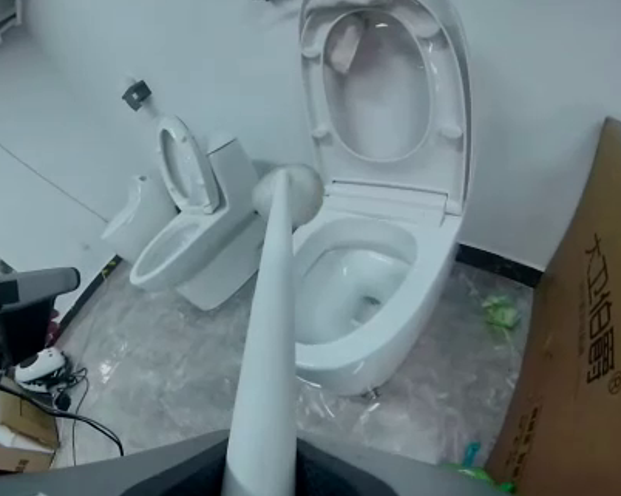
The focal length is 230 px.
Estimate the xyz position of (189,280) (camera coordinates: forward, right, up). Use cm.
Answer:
(96.8, -54.8, -12.9)

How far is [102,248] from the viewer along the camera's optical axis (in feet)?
5.91

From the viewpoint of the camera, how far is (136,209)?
1.43 metres

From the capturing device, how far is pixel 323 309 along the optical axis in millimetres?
647

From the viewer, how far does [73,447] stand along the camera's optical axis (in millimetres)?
566

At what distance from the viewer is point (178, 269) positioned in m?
0.85

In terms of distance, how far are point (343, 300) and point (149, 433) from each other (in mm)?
992

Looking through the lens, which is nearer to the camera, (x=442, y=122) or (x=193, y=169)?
(x=442, y=122)

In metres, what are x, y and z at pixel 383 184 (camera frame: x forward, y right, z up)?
(0.604, 0.183, 0.160)

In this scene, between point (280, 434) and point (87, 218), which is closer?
point (280, 434)

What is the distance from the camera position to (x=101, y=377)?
907 millimetres

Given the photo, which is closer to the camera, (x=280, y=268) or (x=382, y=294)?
(x=280, y=268)

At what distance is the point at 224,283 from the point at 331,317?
651 millimetres

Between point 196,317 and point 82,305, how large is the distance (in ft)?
5.60

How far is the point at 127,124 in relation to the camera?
1.46 m

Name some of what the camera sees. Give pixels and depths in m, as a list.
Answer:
- brush handle [260, 407]: 0.070 m
- bowl [365, 298]: 0.743 m

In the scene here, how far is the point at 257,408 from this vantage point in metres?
0.07

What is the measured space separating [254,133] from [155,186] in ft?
3.17
